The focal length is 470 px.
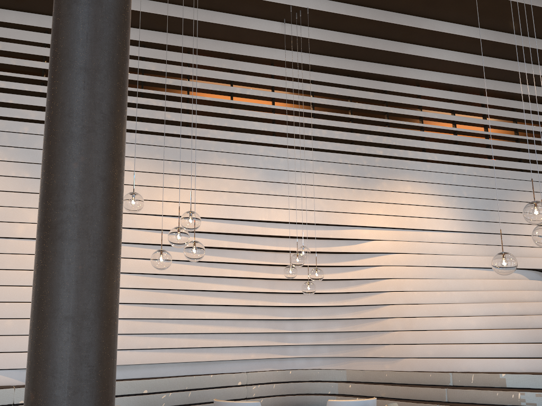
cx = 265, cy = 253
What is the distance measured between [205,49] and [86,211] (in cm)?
497

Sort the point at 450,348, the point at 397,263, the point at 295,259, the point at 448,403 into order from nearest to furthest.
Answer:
the point at 295,259 → the point at 448,403 → the point at 450,348 → the point at 397,263

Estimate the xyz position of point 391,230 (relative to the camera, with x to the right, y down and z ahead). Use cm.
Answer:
(179, -33, 663)

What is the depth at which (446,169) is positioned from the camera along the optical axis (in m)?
7.04

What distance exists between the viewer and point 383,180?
22.0 ft

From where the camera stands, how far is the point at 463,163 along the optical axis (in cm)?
715

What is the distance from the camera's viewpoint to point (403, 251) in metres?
6.59

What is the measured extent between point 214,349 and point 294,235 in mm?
1840

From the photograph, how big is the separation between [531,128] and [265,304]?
5352 mm

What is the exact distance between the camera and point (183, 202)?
5853 millimetres

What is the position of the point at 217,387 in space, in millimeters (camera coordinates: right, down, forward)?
(-641, 1784, 6189)

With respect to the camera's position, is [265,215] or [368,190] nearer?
[265,215]

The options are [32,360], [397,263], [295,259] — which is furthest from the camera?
[397,263]

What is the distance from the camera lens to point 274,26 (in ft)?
20.6

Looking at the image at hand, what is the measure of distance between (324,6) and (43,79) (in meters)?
3.69

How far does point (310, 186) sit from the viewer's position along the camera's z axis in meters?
6.37

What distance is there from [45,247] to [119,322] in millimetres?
3634

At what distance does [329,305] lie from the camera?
6.58m

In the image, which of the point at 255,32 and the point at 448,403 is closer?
the point at 448,403

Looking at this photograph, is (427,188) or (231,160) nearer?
(231,160)

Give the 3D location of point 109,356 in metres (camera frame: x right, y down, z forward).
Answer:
(-0.69, 0.46, 2.07)

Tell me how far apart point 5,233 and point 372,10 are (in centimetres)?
545

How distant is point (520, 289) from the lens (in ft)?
22.2
